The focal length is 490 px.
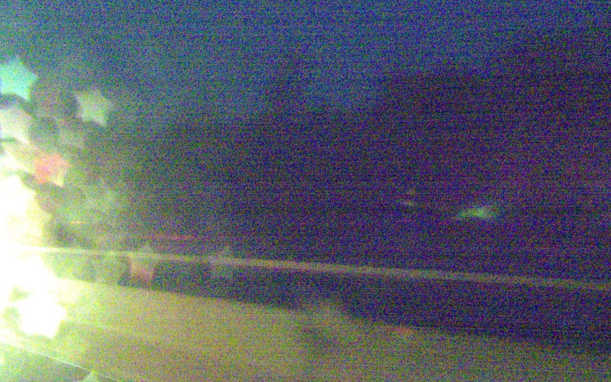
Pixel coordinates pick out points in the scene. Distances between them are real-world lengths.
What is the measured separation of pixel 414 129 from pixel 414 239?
10277 millimetres

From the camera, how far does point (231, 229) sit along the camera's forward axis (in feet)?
122

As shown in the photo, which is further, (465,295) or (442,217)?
(442,217)

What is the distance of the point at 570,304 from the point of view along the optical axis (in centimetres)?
419

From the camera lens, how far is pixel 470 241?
2097cm

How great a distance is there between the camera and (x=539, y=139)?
2733 cm

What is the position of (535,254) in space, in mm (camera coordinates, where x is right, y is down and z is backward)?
(8540, 2347, -19666)

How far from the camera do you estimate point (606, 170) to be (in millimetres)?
27707

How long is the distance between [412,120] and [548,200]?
9935 mm

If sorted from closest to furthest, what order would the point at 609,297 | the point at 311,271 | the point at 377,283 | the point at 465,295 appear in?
1. the point at 609,297
2. the point at 465,295
3. the point at 377,283
4. the point at 311,271

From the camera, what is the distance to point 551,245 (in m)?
19.4

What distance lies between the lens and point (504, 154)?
28790 millimetres

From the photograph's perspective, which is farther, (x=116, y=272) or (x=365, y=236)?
(x=365, y=236)

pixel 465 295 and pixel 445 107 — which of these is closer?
pixel 465 295

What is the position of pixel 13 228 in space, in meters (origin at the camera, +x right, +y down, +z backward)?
(-39.34, 4.89, -61.58)

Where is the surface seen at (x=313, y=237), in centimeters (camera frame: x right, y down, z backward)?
(41, 275, -2989)

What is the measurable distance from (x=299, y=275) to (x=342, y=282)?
1.86 ft

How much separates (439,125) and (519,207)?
6.87 meters

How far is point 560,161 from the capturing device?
92.7ft

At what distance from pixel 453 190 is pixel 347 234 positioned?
9295 millimetres

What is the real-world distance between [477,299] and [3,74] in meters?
4.14

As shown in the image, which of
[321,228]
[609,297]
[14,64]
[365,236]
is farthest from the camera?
[321,228]

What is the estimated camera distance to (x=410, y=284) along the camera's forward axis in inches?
193
